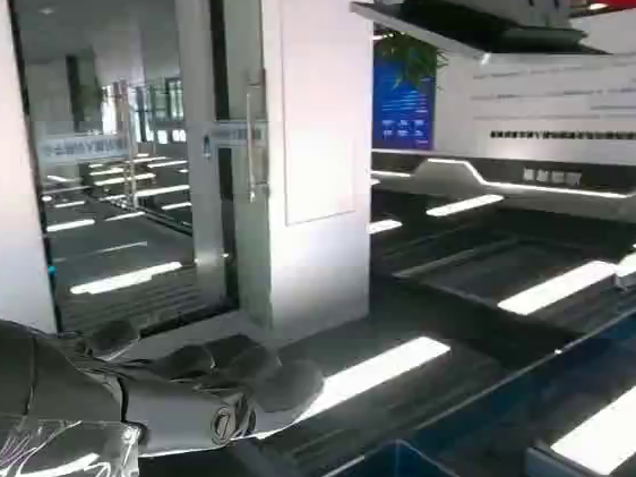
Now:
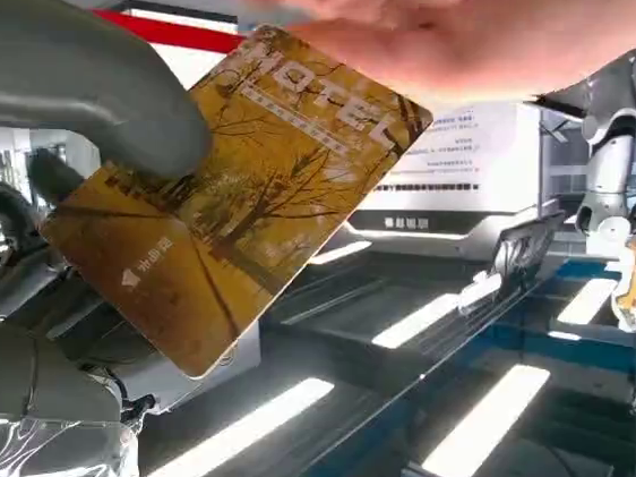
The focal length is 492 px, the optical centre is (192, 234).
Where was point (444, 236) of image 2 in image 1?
[599, 194]
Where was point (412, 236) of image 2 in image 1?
[557, 192]
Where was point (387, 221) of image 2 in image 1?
[526, 173]
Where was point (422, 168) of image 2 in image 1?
[583, 112]
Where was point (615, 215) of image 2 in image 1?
out of view
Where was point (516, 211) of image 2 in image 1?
out of view
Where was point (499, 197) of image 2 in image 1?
out of view
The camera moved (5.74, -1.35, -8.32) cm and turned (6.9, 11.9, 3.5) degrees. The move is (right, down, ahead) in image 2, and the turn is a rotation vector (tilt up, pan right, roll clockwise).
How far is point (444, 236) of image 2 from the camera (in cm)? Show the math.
In image 1: (599, 194)
Lens distortion: small
Without the rotation = (599, 194) rotated by (-6.9, -11.9, -3.5) degrees = (448, 236)
Shift in x = 448 - 444 = 4 px, too small to triangulate
Depth: about 730.3 cm
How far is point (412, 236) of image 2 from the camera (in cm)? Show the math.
In image 1: (557, 192)
Lens distortion: small
Without the rotation = (557, 192) rotated by (-6.9, -11.9, -3.5) degrees = (416, 236)
Shift in x = 416 - 412 = 4 px, too small to triangulate
Depth: about 762.7 cm
